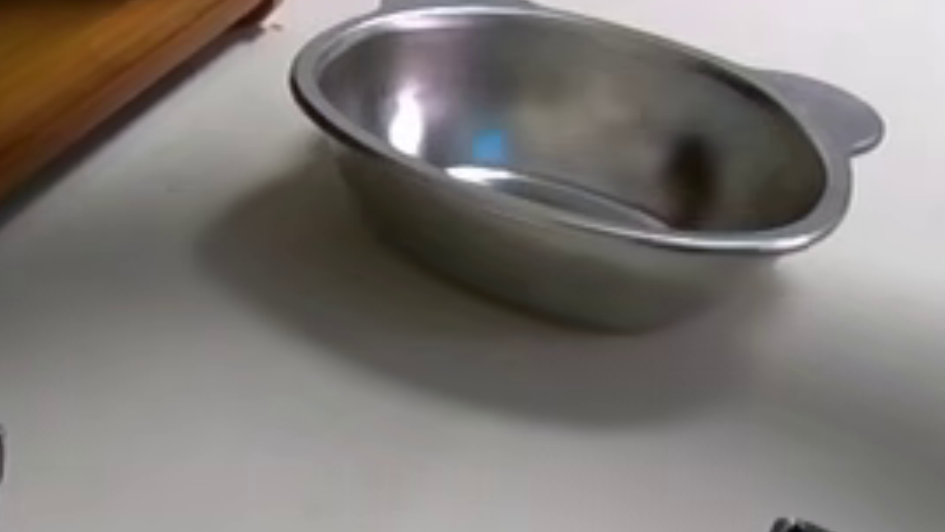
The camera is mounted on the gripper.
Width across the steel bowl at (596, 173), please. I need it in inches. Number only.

5.3

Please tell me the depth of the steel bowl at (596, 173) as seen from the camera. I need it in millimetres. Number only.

414

